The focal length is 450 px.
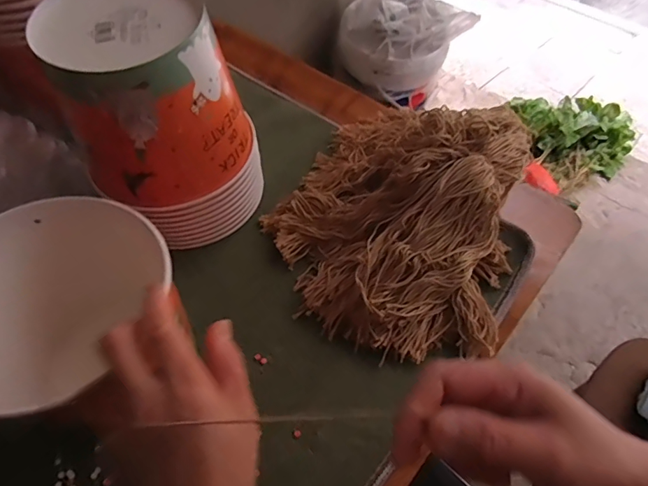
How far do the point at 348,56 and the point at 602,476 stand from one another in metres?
1.211

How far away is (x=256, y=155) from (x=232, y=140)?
66mm

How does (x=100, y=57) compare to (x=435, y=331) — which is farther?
(x=435, y=331)

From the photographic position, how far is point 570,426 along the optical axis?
0.202m

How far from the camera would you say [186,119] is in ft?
1.209

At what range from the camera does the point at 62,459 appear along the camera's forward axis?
36.0cm

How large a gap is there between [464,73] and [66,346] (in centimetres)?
180.5

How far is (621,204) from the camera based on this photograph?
136.4cm

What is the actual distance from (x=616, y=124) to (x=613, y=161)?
0.365 feet

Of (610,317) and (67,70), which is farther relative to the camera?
(610,317)

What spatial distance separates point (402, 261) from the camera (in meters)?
0.403

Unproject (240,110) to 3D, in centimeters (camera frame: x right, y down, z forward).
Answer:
(-7.8, -12.2, 42.8)

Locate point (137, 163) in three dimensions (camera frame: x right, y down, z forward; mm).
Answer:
(-156, -65, 382)

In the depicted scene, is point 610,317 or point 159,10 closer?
point 159,10

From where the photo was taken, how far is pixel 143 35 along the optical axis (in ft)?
1.175

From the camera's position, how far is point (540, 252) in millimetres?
455

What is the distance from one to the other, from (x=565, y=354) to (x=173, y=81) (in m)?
1.130

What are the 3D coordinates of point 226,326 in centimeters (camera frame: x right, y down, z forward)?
(-6.2, 5.3, 28.0)

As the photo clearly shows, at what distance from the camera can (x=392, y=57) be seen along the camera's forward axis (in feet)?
3.843

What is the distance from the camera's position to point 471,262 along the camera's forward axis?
0.413 meters

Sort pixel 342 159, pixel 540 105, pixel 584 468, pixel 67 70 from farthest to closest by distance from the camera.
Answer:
pixel 540 105 → pixel 342 159 → pixel 67 70 → pixel 584 468

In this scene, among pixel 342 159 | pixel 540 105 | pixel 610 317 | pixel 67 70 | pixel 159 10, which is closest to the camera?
pixel 67 70

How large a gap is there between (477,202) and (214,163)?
23.9 centimetres
